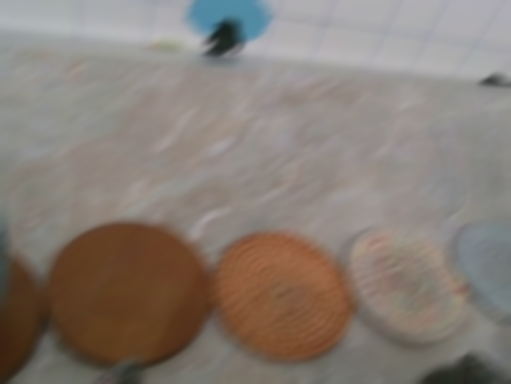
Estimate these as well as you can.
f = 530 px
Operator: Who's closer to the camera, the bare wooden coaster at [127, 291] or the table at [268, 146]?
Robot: The bare wooden coaster
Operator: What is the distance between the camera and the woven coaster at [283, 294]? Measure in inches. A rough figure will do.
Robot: 15 inches
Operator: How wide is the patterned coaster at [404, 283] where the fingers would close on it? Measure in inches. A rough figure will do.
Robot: 4 inches
